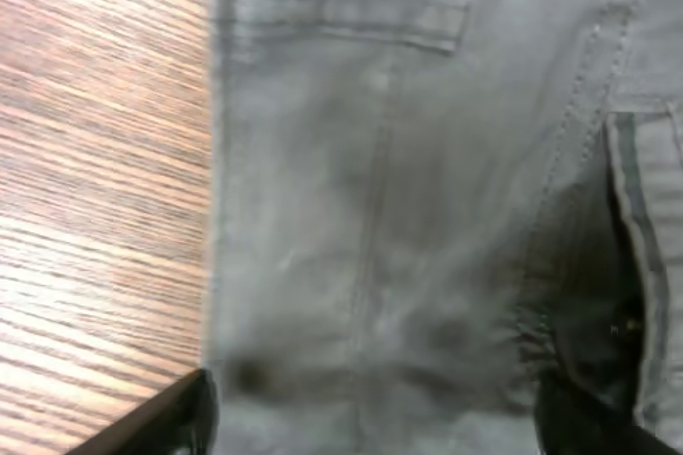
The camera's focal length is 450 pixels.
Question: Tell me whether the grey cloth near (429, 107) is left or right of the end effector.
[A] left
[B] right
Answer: [B]

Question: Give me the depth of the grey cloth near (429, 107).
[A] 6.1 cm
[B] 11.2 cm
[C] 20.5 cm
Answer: [B]

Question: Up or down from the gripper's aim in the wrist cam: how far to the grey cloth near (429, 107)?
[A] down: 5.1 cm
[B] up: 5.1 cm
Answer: [B]

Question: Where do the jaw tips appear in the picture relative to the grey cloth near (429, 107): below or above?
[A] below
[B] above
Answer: [A]

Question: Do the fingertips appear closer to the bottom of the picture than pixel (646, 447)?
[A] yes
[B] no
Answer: [B]

